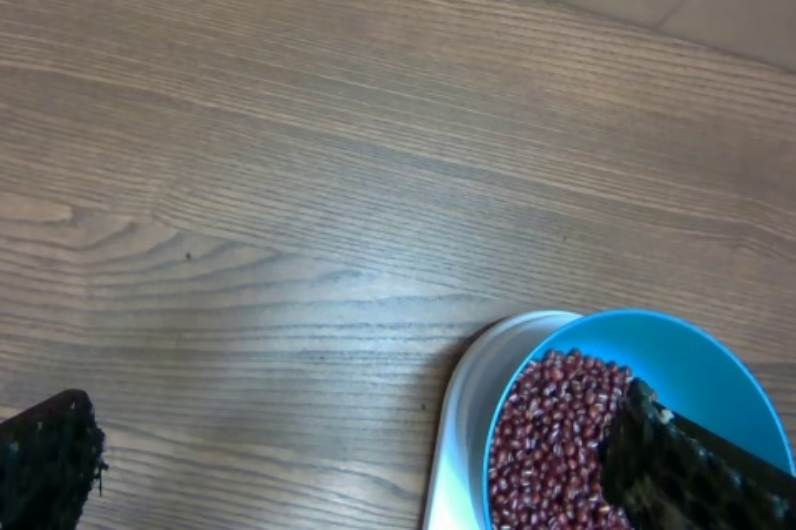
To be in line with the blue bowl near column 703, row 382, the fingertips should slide 0.190m right.
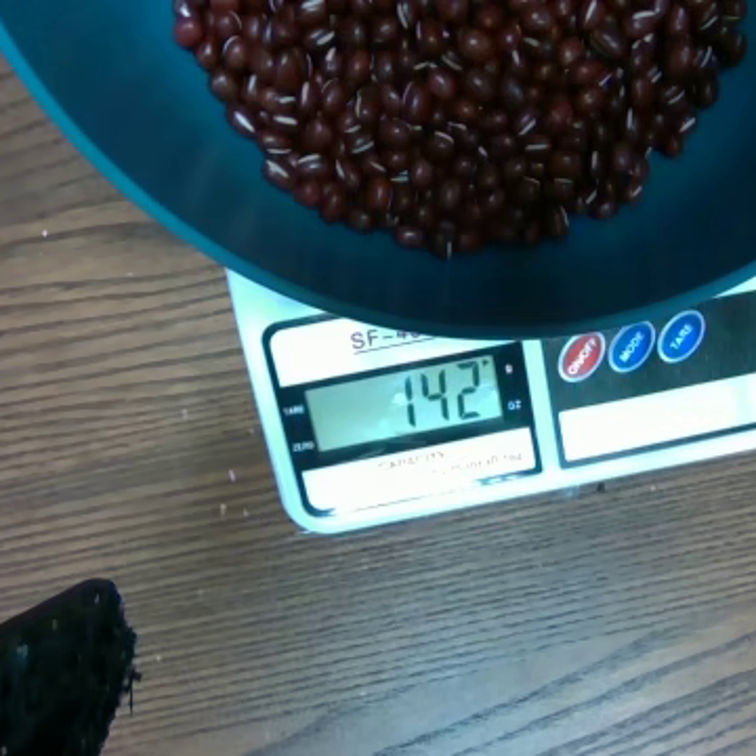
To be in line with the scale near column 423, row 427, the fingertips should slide 0.011m left.
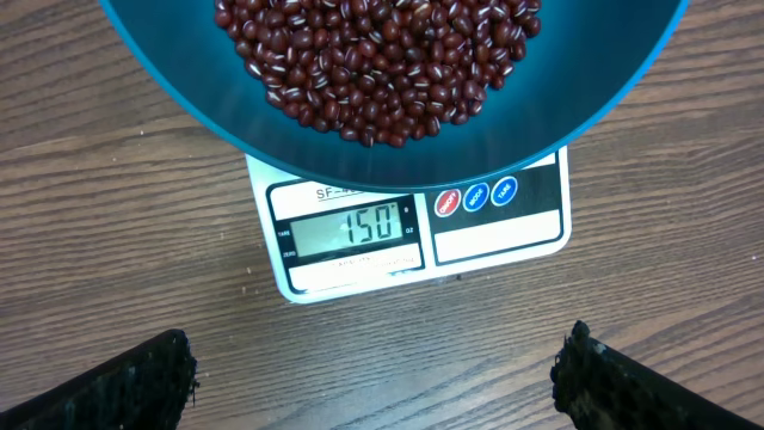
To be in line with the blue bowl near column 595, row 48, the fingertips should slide 0.070m right.
